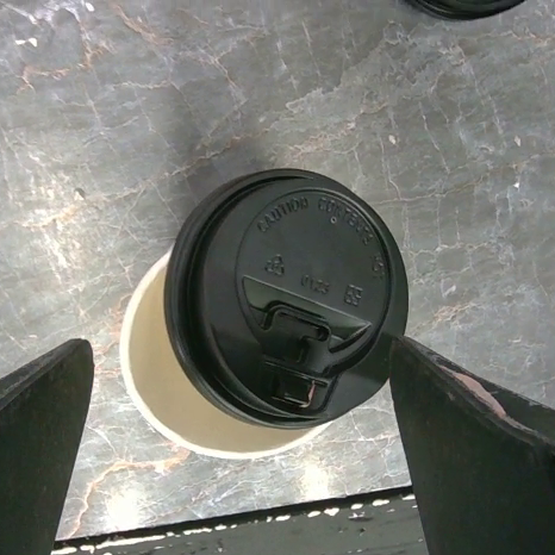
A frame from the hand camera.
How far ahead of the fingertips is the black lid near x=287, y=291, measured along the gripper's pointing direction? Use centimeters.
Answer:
Around 2.3 cm forward.
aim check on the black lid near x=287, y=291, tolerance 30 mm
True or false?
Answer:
True.
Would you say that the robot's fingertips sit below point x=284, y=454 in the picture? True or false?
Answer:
False.
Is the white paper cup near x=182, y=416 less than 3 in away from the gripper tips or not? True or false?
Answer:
True.
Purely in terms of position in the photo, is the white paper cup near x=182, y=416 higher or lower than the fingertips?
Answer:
The white paper cup near x=182, y=416 is lower in the photo.
